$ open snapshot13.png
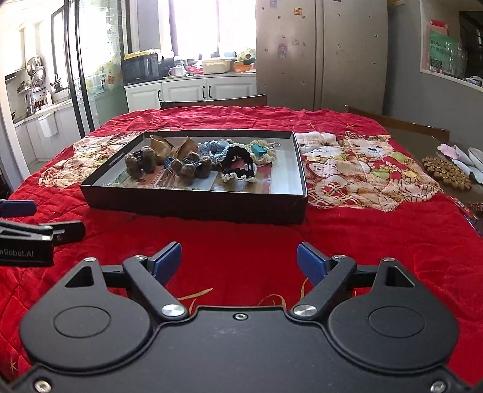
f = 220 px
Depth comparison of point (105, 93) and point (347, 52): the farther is point (105, 93).
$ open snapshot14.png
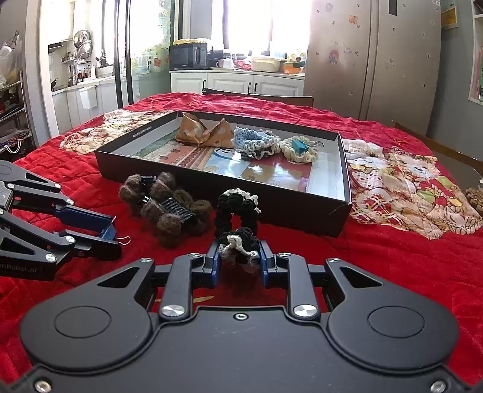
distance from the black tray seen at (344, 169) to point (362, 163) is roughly 12.5 cm
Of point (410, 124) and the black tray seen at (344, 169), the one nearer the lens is the black tray seen at (344, 169).
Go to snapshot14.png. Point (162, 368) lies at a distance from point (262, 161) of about 29.6 cm.
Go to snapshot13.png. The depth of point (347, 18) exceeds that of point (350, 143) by 55.5 cm.
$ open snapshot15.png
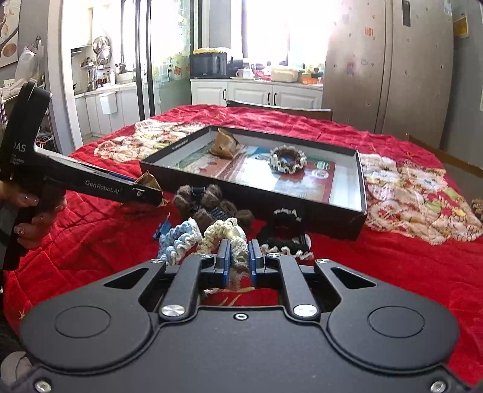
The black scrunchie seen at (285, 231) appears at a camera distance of 23.6 cm.
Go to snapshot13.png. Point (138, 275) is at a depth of 7.2 cm.
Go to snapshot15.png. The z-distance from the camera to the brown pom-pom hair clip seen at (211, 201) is 24.5 cm.
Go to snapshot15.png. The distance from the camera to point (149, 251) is 21.8 cm.
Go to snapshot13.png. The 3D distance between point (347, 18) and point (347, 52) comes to 25.4 cm.
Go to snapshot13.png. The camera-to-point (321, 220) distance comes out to 25.8 cm.
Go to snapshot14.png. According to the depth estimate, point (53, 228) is 18.4 cm from the camera.
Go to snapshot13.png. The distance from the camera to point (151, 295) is 6.1 cm.
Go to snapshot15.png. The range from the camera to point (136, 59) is 157.3 cm.
